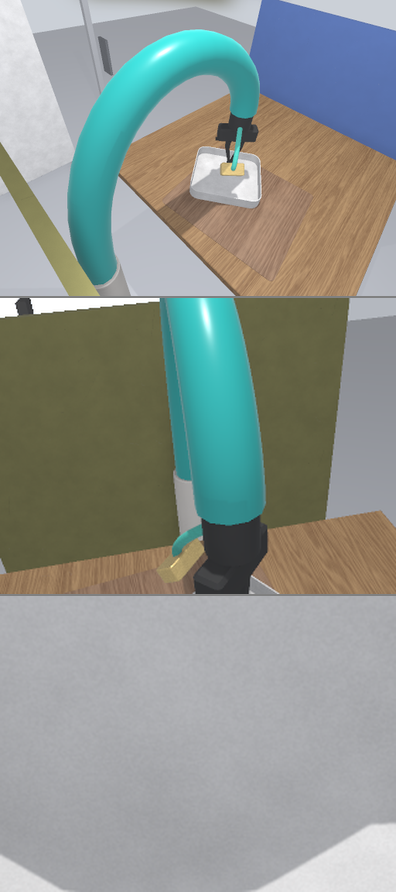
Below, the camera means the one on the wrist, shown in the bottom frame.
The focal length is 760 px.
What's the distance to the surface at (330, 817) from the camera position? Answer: That's 17.4 cm.
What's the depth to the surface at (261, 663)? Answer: It's about 15.1 cm away.
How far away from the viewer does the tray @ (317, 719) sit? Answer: Estimated at 15.8 cm.
